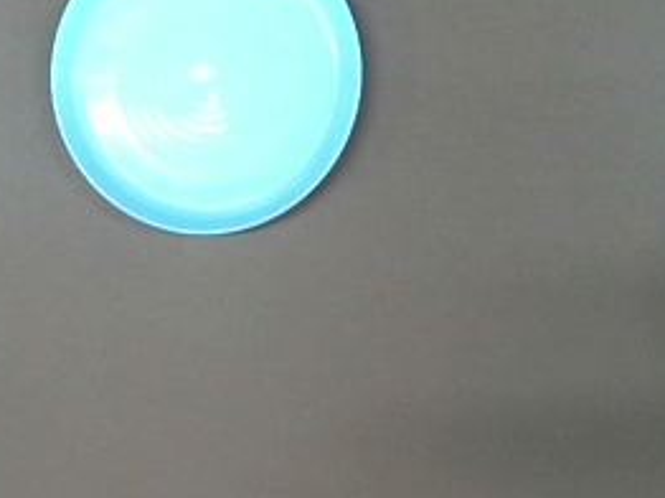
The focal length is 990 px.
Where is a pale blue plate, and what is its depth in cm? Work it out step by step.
Position in the image: (204, 57)
Endpoints: (52, 74), (361, 74)
Apparent size = 361 − 52 = 309 px
True size ≈ 18.5 cm
Distance = focal length × true size ÷ apparent size = 990 × 18.5 ÷ 309 = 59.3 cm
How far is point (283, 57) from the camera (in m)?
0.584
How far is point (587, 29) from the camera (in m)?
0.568
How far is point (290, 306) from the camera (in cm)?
60.9
